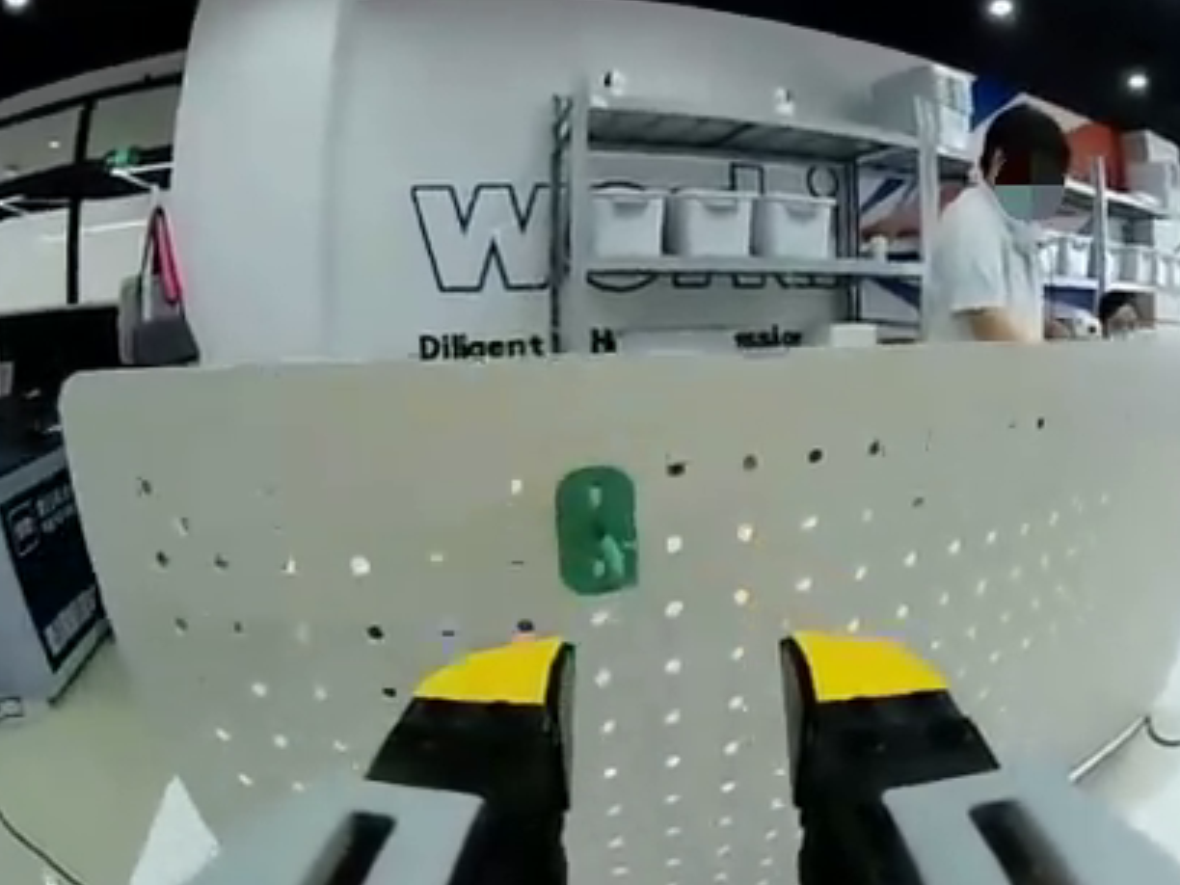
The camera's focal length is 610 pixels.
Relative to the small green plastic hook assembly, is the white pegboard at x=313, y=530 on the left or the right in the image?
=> Left
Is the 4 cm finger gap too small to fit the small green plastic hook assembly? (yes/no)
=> No
